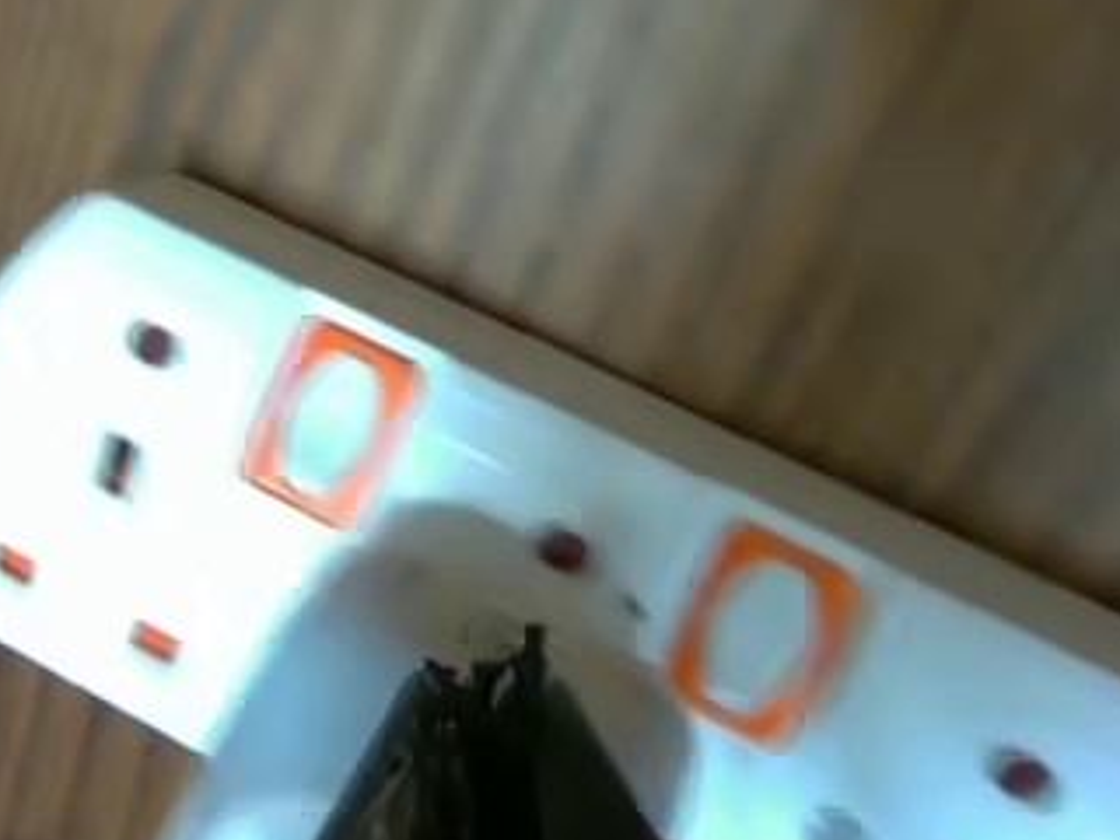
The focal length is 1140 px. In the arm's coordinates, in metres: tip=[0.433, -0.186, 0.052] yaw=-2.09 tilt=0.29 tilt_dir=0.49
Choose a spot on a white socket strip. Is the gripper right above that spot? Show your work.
White socket strip: at (995, 778)
Going straight down, the gripper lands at: (590, 545)
Gap right in the picture: about 0.046 m
Gap up in the picture: about -0.021 m
Picture right, in the arm's axes = (cos(yaw), sin(yaw)) = (cos(-2.09), sin(-2.09)) = (-0.496, -0.868)
Picture up, in the arm's axes = (-sin(yaw), cos(yaw)) = (0.868, -0.496)
Move = gap right * picture right + gap up * picture up = 0.046 * (-0.496, -0.868) + (-0.021) * (0.868, -0.496) = (-0.041, -0.030) m
Goal = tip + move = (0.433, -0.186) + (-0.041, -0.030) = (0.392, -0.216) m
Length of the move = sqrt((-0.041)^2 + (-0.030)^2) = 0.051 m
Lined up (within 0.02 m)? 0.051 >= 0.02, so no
